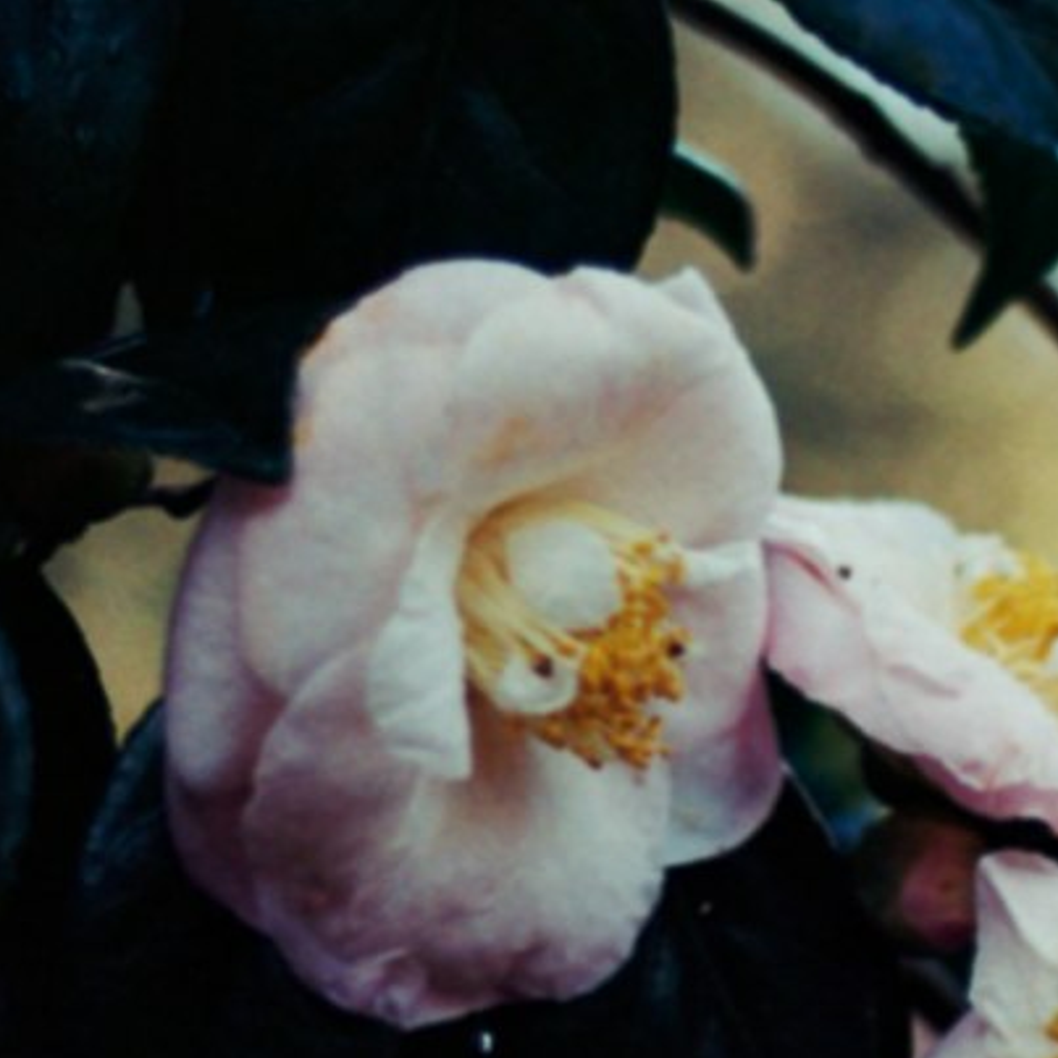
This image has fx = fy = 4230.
**Tell me how far into the scene the open bloom facing camera @ column 481, row 639 sits, measured from the camera.**
~431 millimeters.

**does the camera sit more than 760 millimeters from the spot at column 1048, row 17
Write 1 for yes and 0 for no.**
0

**If I'm looking through this camera, how far away is the spot at column 823, row 985?**
~467 millimeters.

**Would the spot at column 536, row 450 be more than 780 millimeters from the camera in this shot? Write 1 for yes and 0 for no.**
0

